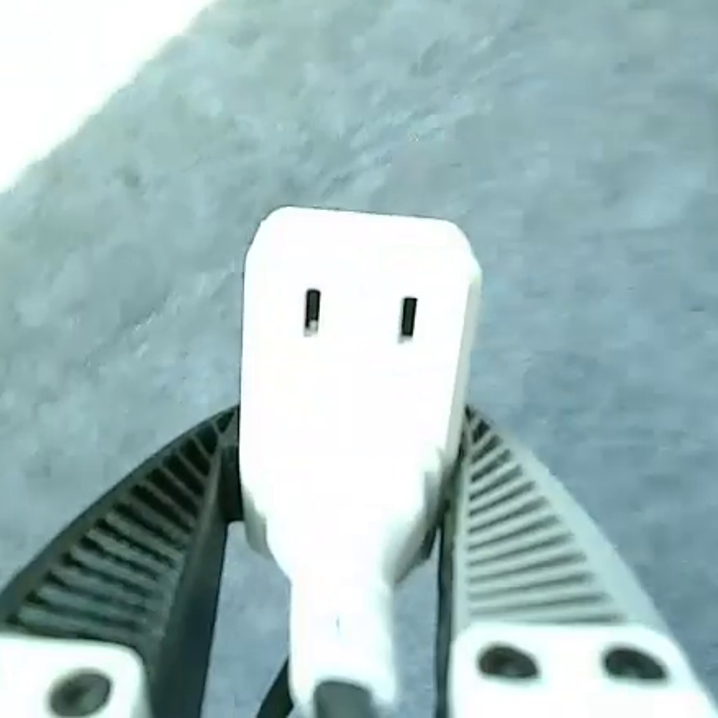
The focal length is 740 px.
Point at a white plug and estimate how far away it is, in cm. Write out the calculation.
Location: (363, 300)
Endpoints: (239, 459), (451, 466)
Apparent size = sqrt((451 - 239)**2 + (466 - 459)**2) = 212 px
Real size ~ 3.2 cm
Depth = focal length * real size / apparent size = 740 * 3.2 / 212 = 11.2 cm
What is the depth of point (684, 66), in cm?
19.6
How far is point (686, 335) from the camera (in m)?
0.212
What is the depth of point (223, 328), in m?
0.247
